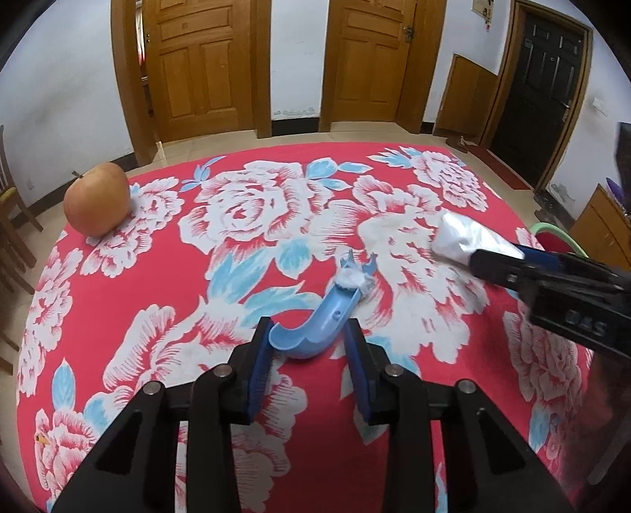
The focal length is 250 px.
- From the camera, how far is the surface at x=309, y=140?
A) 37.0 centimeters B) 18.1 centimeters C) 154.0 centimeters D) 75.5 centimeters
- C) 154.0 centimeters
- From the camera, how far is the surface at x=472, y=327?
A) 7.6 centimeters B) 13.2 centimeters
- B) 13.2 centimeters
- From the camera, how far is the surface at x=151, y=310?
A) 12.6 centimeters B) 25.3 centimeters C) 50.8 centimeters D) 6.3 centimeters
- A) 12.6 centimeters
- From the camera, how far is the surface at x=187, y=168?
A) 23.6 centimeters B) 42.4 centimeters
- A) 23.6 centimeters
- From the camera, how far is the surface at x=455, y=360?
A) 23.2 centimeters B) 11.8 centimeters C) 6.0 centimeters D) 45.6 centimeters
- B) 11.8 centimeters
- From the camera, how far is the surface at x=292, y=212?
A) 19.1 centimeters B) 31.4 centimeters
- A) 19.1 centimeters
